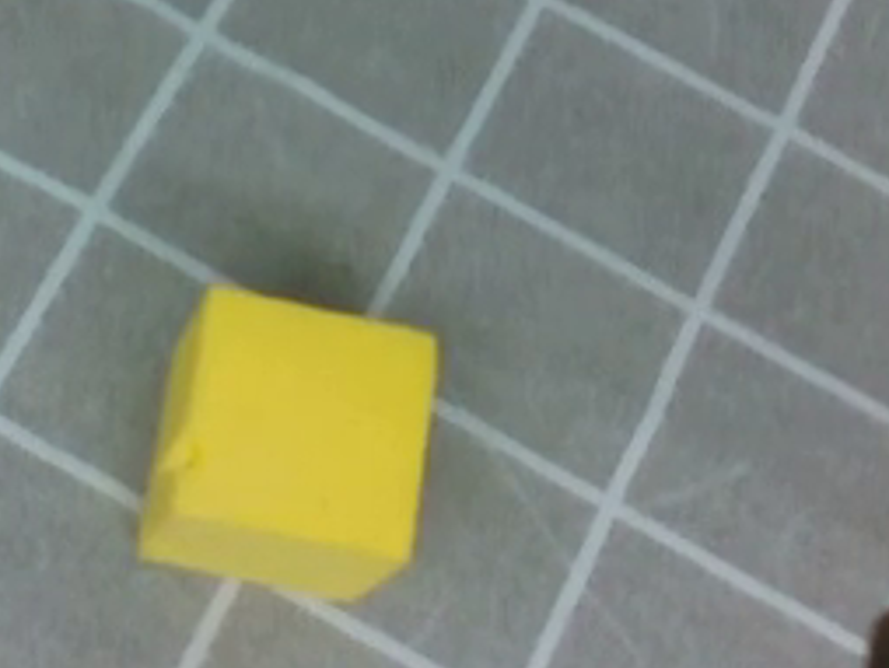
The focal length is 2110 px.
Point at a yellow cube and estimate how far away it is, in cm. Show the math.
Pixel: (285, 442)
Edges: (162, 419), (425, 477)
Size in the image = √((425 - 162)² + (477 - 419)²) = 269 px
Actual size ≈ 4.0 cm
Distance = focal length × actual size / size in the image = 2110 × 4.0 / 269 = 31.4 cm
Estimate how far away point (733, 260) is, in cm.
37.3
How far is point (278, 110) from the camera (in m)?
0.368
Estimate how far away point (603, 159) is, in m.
0.376
